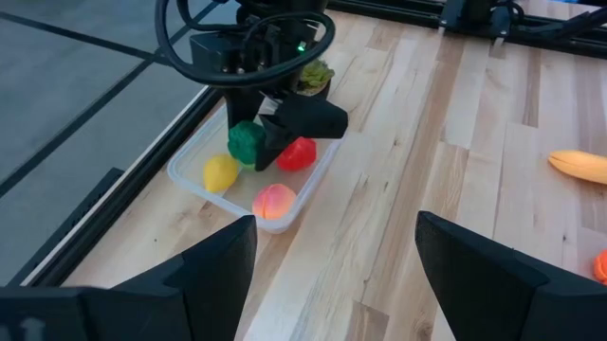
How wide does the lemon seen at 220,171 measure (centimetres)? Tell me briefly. Around 4.2 centimeters across.
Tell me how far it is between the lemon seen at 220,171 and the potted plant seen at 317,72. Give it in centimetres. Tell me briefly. Around 19.4 centimeters.
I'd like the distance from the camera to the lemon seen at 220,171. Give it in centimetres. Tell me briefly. 39.3 centimeters.
